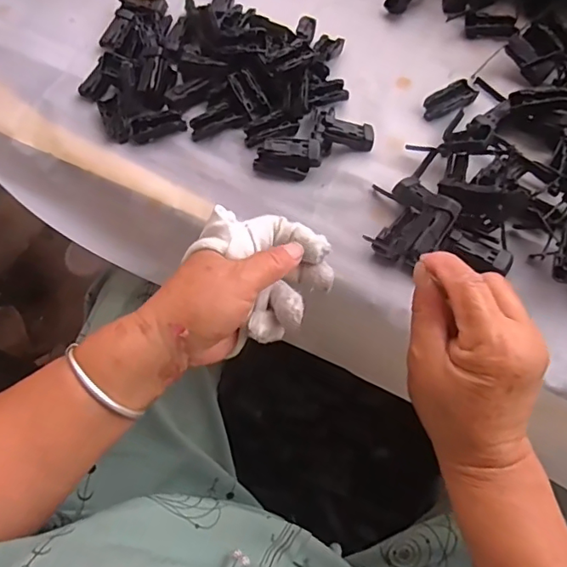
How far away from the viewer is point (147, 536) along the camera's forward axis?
286mm

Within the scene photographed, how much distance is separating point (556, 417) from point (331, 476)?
0.716 feet

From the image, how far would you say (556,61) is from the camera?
17.43 inches

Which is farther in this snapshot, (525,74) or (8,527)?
(525,74)

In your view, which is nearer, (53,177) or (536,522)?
(536,522)

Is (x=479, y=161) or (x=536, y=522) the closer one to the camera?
(x=536, y=522)

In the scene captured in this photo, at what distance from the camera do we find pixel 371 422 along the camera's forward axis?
0.521 m

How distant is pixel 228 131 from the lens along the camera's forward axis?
0.458 meters

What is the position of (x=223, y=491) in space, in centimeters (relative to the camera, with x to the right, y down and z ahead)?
(-5.3, 18.3, 47.5)

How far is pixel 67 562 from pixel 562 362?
326 mm

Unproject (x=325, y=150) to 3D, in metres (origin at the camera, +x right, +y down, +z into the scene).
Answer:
(0.036, -0.114, 0.441)

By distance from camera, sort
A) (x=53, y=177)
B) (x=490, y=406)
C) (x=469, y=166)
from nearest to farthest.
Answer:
(x=490, y=406) < (x=469, y=166) < (x=53, y=177)

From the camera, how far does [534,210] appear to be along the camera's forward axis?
38.5cm

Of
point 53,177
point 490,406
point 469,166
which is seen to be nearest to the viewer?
point 490,406

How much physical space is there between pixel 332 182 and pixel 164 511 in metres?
0.273

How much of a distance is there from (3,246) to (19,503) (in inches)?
26.63

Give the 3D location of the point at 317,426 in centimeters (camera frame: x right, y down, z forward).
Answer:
(3.3, 13.9, 52.4)

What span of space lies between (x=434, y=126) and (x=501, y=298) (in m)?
0.215

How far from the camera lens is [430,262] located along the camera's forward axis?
30.7 cm

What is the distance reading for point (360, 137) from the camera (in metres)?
0.432

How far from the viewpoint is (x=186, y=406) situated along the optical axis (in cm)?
47.8

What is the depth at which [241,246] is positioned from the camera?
1.119ft

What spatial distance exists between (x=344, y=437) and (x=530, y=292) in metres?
0.229
